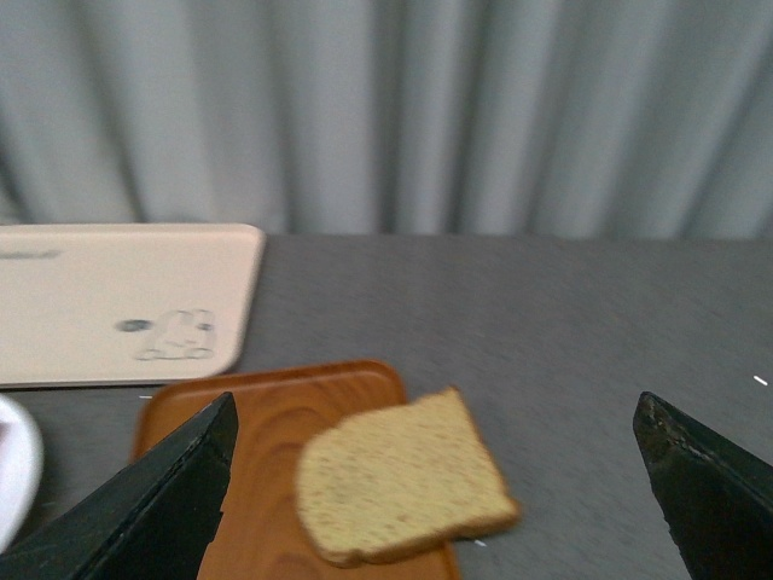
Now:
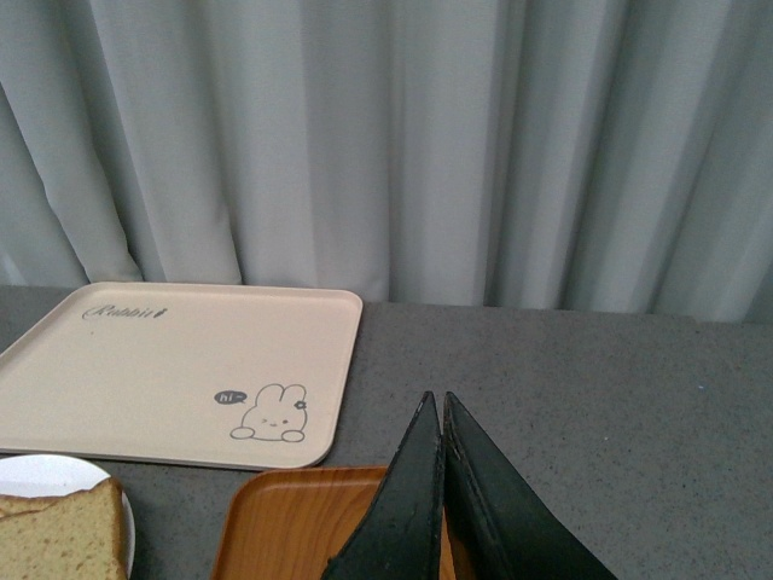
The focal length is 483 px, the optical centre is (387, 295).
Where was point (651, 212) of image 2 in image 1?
[519, 140]
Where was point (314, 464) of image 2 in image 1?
[219, 373]
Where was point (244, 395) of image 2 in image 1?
[147, 323]
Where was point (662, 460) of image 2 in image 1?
[523, 347]
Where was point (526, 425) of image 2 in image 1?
[412, 329]
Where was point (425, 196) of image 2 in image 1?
[316, 128]
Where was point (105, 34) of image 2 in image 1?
out of view
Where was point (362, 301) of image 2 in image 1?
[265, 234]
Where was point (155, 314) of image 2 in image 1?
[45, 256]
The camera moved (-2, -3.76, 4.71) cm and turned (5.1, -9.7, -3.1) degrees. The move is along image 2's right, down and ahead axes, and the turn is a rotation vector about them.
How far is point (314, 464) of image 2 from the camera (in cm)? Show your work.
In image 1: (219, 373)
Lens distortion: small
Corrected for the turn = (219, 373) rotated by (-5.1, 9.7, 3.1) degrees = (299, 407)
Shift in y = 407 − 464 = -57 px
Pixels from centre = 407 − 295 = 112 px
Depth = (focal length × move down − pixels from centre × move ahead) / shift = (483 × (-3.76) − 112 × 4.71) / (-57) = (-1816.08 − 527.52) / (-57) = -2343.6 / (-57) = 41.1 cm
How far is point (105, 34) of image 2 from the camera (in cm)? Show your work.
In image 1: out of view, so can't triangulate
Depth ≈ 44.5 cm
